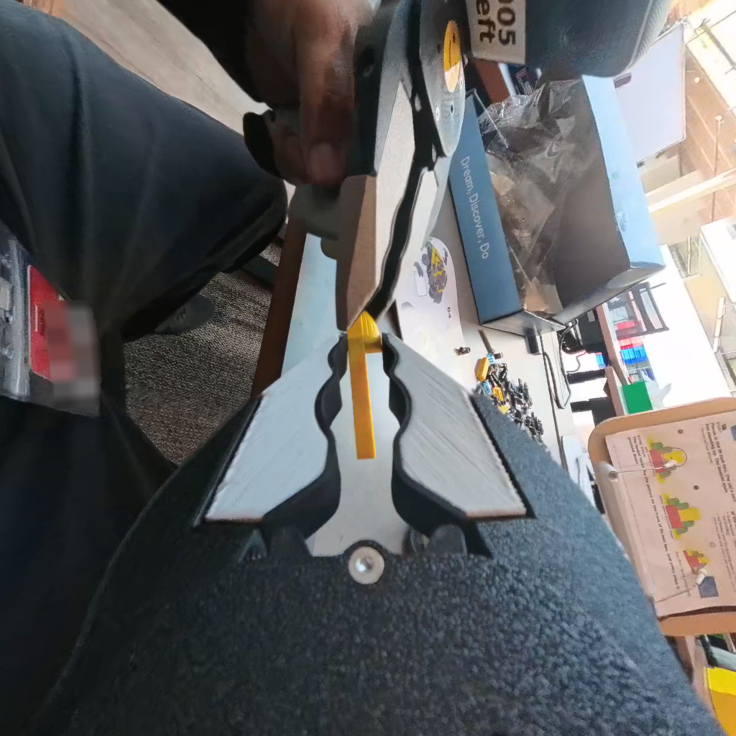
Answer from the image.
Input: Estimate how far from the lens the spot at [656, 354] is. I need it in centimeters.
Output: 441.6 centimeters
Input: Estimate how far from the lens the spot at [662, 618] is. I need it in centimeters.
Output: 47.2 centimeters
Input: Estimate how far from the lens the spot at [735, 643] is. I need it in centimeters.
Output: 267.0 centimeters
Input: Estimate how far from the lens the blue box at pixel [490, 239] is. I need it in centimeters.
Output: 40.6 centimeters
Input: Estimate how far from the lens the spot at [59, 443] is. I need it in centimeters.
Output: 17.3 centimeters
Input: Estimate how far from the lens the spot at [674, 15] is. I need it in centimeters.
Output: 443.2 centimeters
